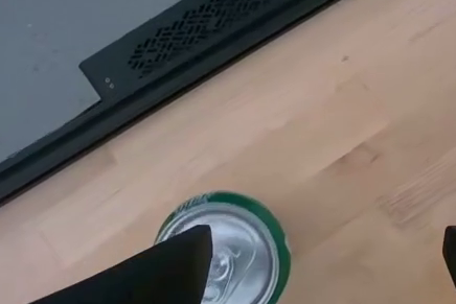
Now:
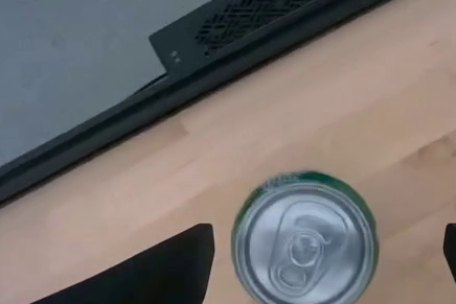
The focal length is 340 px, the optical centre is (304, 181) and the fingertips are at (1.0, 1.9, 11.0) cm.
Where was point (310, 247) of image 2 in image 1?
[221, 262]
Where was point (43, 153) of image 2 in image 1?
out of view
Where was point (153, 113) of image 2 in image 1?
[81, 143]
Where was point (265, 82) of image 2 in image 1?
[190, 106]
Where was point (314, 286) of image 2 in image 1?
[228, 298]
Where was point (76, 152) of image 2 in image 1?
[4, 188]
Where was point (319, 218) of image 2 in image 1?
[228, 236]
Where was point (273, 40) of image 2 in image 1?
[199, 63]
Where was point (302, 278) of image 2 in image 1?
[217, 292]
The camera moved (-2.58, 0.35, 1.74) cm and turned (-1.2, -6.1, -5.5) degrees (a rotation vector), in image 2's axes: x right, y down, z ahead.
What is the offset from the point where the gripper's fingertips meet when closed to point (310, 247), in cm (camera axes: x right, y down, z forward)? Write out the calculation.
Same point in image 1: (221, 262)
Lens distortion: small
Without the rotation = (221, 262) rotated by (1.2, 6.1, 5.5) degrees = (252, 247)
Parallax in x = 252 − 310 = -58 px
Pixels from centre = 252 − 304 = -52 px
Depth = (focal length × move right − pixels from centre × move ahead) / parallax = (340 × (-2.58) − (-52) × 1.74) / (-58) = (-877.2 − (-90.48)) / (-58) = -786.72 / (-58) = 13.6 cm
Right of the camera = (x − centre x) × depth / focal length = (310 − 304) × 13.6 / 340 = 0.2 cm
Down from the camera = (y − centre y) × depth / focal length = (247 − 181) × 13.6 / 340 = 2.6 cm
Offset = (right, down, depth) − fingertips = (0.2, 2.6, 13.6) − (1.0, 1.9, 11.0) = (-0.8, 0.7, 2.6) cm
Between the fingers? no
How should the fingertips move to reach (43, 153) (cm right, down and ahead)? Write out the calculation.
Same point in image 1: out of view, so can't triangulate
Depth by eye ≈ 25.4 cm
Right of the camera ≈ -19.7 cm
Down from the camera ≈ -2.2 cm
Offset = (right, down, depth) − fingertips = (-19.7, -2.2, 25.4) − (1.0, 1.9, 11.0) = (-20.7, -4.1, 14.4) cm
Between the fingers? no
